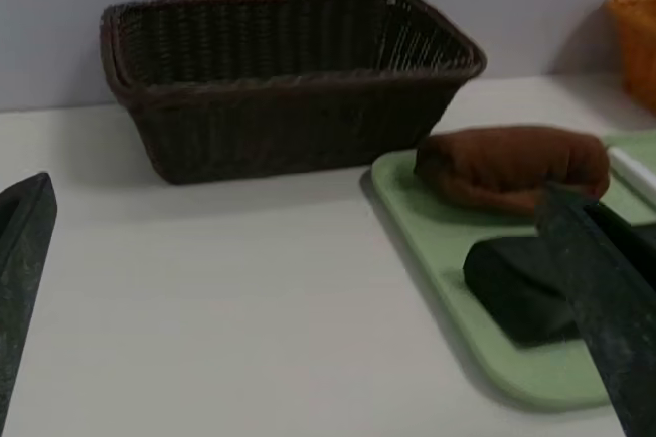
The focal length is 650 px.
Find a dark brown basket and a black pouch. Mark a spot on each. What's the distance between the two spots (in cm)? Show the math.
Dark brown basket: pixel (273, 83), depth ≈ 45.9 cm
Black pouch: pixel (510, 274), depth ≈ 39.3 cm
Difference in the image plane ≈ 19.2 cm
Depth difference = 45.9 - 39.3 = 6.6 cm
Straight-line distance = √(difference in the image plane² + depth difference²) = √(19.2² + 6.6²) = 20.3 cm
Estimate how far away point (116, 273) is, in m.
0.45
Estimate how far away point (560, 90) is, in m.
0.69
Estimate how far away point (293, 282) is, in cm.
43.9
